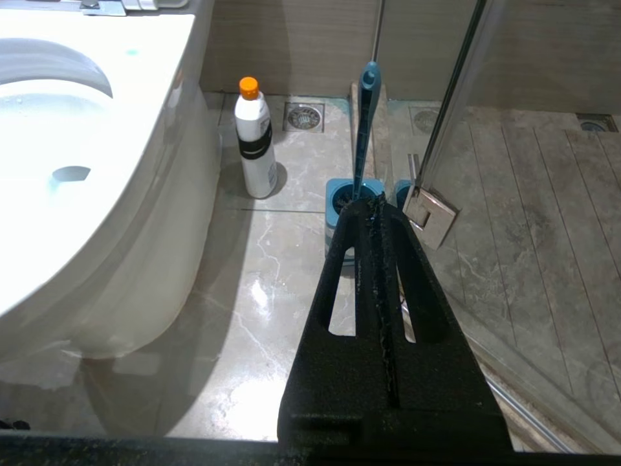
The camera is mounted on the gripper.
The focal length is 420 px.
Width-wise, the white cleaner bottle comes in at 5.8 cm.
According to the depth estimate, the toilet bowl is 61.6 cm from the camera.
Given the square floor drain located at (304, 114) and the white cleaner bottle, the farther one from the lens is the square floor drain.
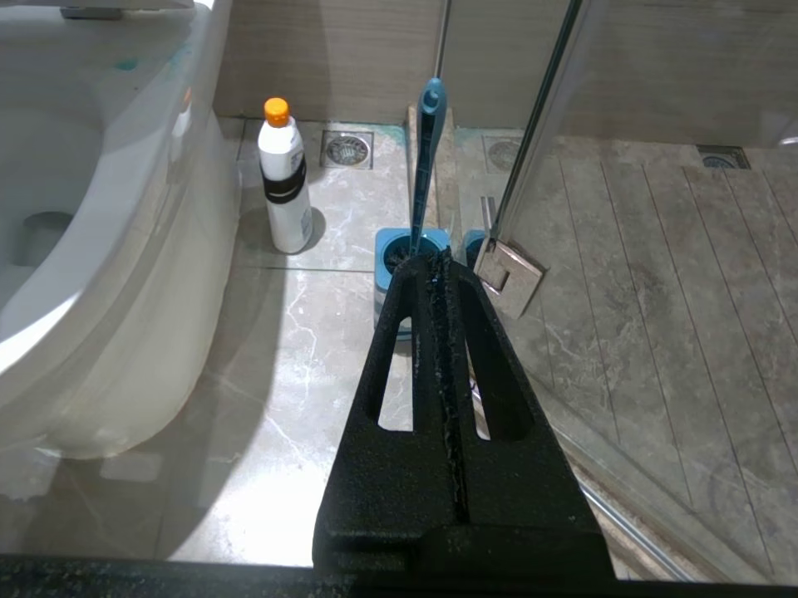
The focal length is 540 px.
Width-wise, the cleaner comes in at 5.8 cm.
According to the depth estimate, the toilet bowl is 61.3 cm from the camera.
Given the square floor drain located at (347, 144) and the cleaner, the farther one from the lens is the square floor drain.
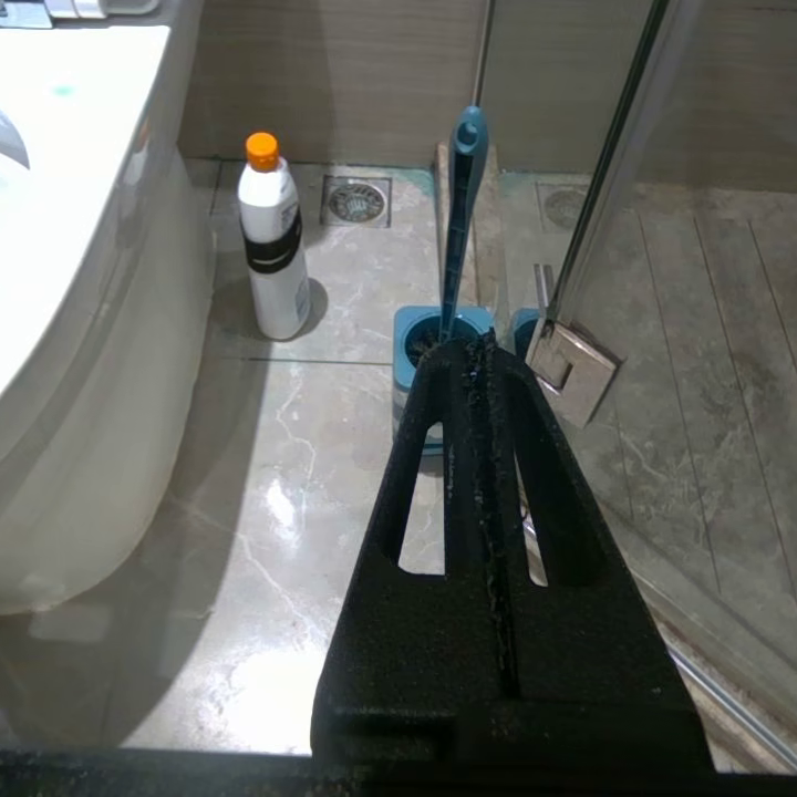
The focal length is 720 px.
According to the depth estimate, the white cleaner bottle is 66.2 cm from the camera.
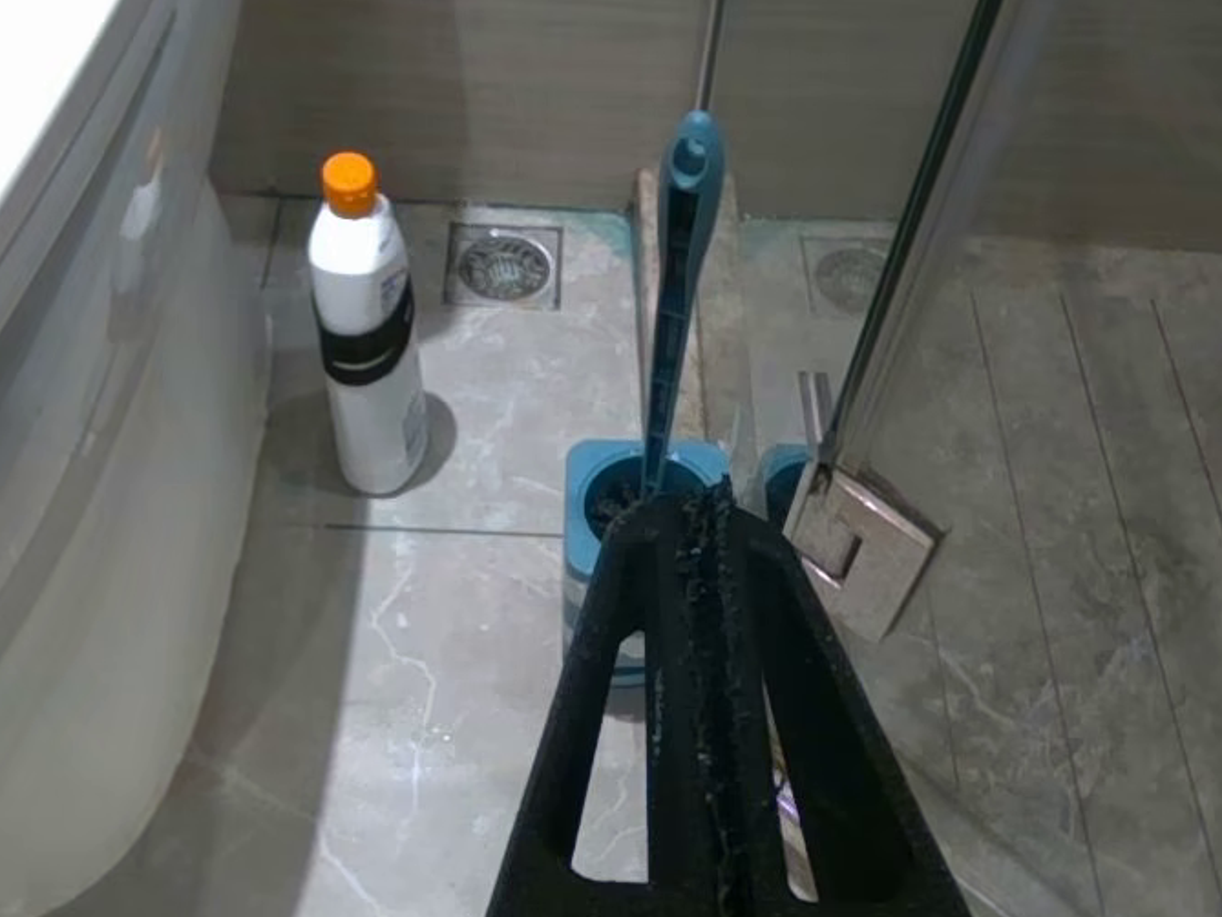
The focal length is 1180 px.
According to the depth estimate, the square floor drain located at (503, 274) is 92.1 cm from the camera.
